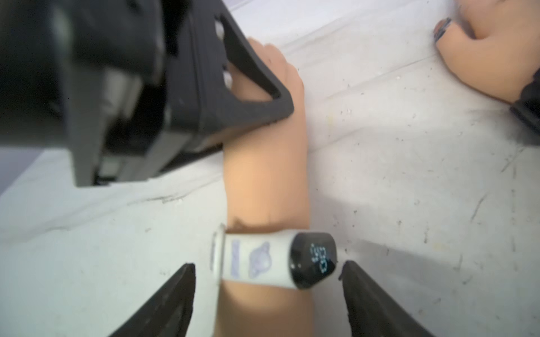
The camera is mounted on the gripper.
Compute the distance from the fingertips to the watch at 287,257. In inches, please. 1.1 inches
